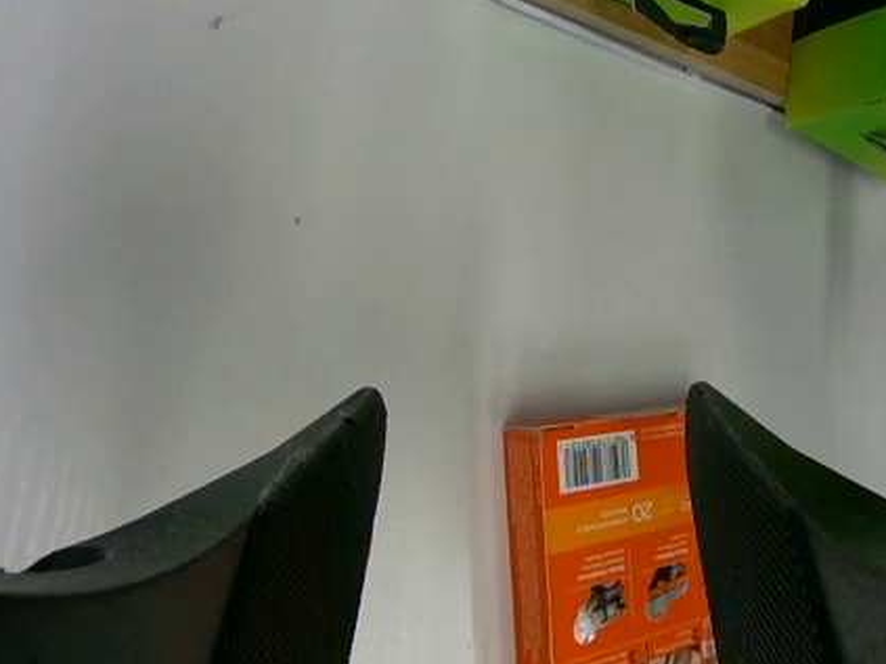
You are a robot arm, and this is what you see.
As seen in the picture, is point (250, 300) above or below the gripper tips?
above

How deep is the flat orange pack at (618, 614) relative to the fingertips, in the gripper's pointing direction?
about 1.9 cm

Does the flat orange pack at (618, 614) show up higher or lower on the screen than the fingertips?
lower

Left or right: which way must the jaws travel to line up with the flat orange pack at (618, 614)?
right

